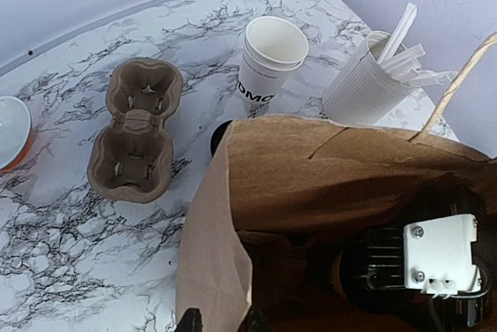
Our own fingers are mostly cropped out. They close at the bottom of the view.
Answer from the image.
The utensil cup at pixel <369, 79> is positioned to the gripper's right.
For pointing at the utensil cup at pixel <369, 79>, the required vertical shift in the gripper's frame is up.
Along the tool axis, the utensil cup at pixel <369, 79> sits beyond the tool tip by 32.6 cm.
